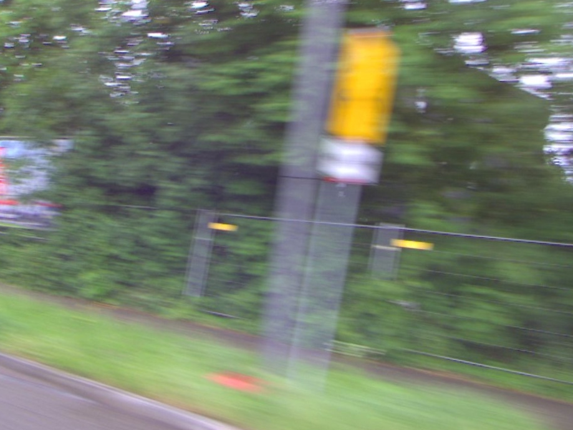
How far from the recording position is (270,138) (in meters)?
10.7

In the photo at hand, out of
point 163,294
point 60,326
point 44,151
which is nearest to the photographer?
point 60,326

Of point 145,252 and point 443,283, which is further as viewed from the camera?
point 145,252

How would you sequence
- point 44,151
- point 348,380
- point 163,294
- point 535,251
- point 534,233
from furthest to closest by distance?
point 44,151 > point 163,294 > point 534,233 > point 535,251 > point 348,380

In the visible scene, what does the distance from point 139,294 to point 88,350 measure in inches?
200

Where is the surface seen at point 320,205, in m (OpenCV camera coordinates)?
(0.58, -0.15, 11.61)

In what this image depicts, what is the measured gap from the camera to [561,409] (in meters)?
7.93

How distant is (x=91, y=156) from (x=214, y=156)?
2606 mm

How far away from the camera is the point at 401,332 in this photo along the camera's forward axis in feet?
31.8

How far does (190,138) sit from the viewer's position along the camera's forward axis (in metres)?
12.3

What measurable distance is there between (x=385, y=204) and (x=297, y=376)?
7060mm

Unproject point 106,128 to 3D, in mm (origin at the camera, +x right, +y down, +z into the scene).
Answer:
(-3765, -1745, 12624)

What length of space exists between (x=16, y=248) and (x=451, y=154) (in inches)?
403

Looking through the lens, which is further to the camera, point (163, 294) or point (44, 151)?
point (44, 151)

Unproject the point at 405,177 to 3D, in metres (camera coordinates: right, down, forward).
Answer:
(2.41, -0.73, 13.42)

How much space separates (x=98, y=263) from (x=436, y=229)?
6.63 metres

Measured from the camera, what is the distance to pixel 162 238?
1183cm

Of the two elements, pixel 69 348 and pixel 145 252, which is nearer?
pixel 69 348

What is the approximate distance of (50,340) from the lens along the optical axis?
6578mm

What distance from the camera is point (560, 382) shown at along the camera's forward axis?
8.61 meters

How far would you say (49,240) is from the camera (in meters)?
12.8

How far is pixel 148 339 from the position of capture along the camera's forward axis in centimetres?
761

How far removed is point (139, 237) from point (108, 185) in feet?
4.60
